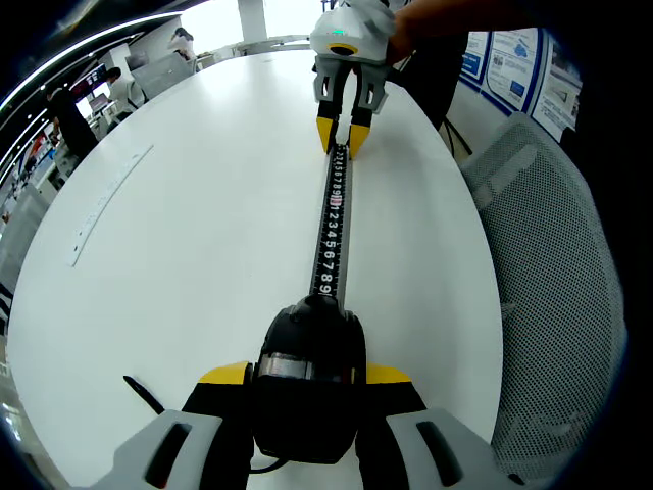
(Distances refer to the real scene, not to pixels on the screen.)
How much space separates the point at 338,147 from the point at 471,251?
0.20m

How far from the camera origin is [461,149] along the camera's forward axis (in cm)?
163.6

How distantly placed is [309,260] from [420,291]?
0.333ft

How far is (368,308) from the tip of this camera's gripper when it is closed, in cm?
6.6

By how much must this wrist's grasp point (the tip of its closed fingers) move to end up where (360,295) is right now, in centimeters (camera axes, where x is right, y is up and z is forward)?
(3.3, 3.0, 5.5)

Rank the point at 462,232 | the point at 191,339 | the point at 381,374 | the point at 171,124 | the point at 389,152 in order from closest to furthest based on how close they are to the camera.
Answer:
the point at 381,374 → the point at 191,339 → the point at 462,232 → the point at 389,152 → the point at 171,124

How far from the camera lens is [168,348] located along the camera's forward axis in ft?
0.48

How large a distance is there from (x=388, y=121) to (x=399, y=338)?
14.20 inches

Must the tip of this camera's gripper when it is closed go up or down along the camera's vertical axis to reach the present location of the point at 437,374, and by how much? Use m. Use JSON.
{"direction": "down", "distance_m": 0.034}

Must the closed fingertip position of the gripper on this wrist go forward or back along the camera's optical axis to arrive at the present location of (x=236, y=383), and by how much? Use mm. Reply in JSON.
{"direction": "back", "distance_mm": 33}

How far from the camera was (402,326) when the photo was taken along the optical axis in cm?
15.7

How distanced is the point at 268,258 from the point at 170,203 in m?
0.17

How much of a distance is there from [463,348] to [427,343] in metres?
0.04

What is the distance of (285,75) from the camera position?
512mm

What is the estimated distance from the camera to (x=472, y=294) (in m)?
0.17

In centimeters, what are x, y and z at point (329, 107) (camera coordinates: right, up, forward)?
(1.7, 18.3, 21.3)

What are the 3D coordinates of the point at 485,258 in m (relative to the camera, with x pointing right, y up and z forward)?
(0.189, 0.001, 0.185)

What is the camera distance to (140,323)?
6.10 inches

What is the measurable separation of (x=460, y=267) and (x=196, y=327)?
25.2 cm

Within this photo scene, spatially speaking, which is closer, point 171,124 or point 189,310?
point 189,310

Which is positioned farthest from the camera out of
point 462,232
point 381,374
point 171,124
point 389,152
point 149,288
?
point 171,124

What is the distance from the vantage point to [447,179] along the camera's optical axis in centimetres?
24.4

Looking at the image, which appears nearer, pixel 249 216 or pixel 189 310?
pixel 189 310

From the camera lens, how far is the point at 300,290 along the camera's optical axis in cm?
17.3

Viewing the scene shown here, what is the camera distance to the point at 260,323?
0.526 ft

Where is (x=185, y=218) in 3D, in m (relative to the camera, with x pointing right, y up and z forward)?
(-0.149, 0.047, 0.213)

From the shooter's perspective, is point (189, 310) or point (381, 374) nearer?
point (381, 374)
